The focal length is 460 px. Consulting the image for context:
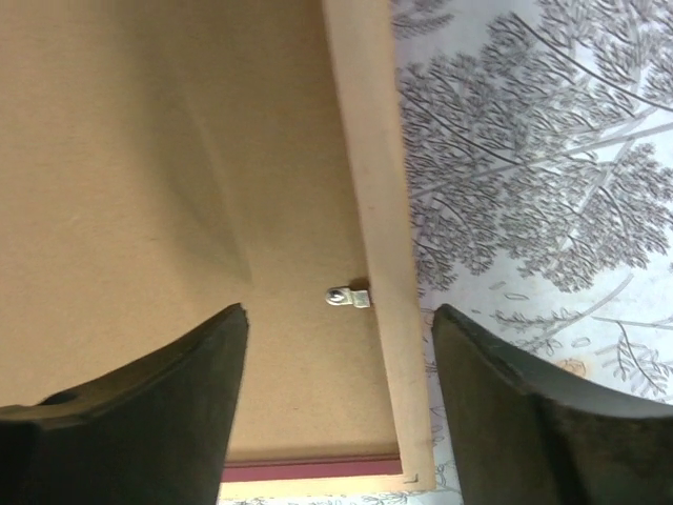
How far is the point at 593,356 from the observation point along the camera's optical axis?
0.619ft

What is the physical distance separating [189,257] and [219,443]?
7.1cm

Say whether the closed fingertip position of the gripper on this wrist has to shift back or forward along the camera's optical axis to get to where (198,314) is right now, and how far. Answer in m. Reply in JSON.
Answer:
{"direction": "forward", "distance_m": 0.027}

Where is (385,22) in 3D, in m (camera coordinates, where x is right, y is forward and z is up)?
(0.013, 0.118, 0.060)

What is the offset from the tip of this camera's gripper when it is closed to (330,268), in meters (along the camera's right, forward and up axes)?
(-0.003, 0.013, 0.014)

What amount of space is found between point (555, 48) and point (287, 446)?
19.0 centimetres

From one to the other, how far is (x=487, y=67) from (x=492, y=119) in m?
0.015

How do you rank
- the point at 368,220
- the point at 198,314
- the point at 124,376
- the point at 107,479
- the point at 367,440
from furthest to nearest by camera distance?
1. the point at 367,440
2. the point at 198,314
3. the point at 368,220
4. the point at 124,376
5. the point at 107,479

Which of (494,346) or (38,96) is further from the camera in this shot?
(38,96)

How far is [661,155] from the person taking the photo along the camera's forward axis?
0.461 ft

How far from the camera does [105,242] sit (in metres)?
0.162

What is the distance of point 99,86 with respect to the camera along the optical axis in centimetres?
13.4

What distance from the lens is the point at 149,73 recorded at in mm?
131

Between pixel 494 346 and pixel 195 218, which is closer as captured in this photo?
pixel 494 346

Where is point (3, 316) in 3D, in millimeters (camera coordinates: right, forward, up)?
(-133, 181, -26)

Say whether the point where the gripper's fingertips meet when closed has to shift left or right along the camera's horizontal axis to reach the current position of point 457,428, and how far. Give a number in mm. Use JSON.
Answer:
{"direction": "right", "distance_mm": 31}

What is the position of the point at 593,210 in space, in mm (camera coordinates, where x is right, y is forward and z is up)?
(87, 152, 14)

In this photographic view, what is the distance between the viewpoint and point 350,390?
0.630 ft

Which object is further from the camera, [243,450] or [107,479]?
[243,450]

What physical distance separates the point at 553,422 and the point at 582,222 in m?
0.112

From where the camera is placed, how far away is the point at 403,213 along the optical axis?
0.139 metres

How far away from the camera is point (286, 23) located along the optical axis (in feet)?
0.401

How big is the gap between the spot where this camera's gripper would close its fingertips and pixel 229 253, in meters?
0.045

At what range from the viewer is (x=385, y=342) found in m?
0.166

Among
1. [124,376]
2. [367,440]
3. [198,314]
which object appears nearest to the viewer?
[124,376]

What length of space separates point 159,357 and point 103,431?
3.7cm

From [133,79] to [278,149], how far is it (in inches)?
1.81
